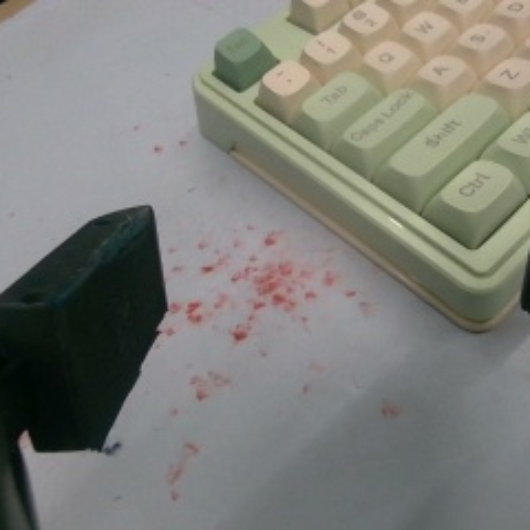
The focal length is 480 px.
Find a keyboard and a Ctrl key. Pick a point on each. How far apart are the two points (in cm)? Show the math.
Keyboard: pixel (429, 115), depth ≈ 14.4 cm
Ctrl key: pixel (480, 197), depth ≈ 12.2 cm
Gap across the image ≈ 2.9 cm
Depth gap = 14.4 - 12.2 = 2.2 cm
Straight-line distance = √(gap across the image² + depth gap²) = √(2.9² + 2.2²) = 3.6 cm
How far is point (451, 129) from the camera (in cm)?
13.6
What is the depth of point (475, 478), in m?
0.113
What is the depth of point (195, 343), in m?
0.152
